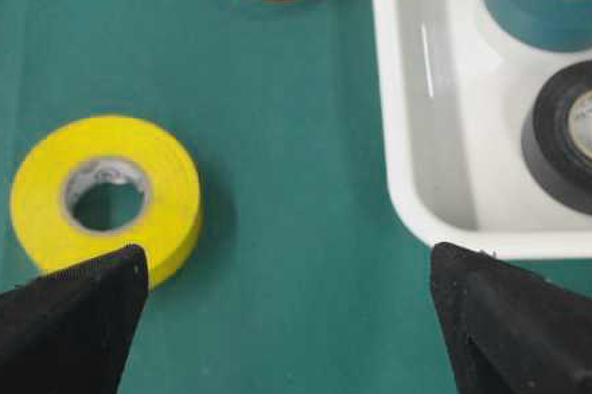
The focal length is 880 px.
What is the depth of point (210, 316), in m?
0.338
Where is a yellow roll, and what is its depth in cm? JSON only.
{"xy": [112, 148], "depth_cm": 34.6}
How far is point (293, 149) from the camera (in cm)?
37.0
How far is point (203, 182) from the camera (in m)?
0.362
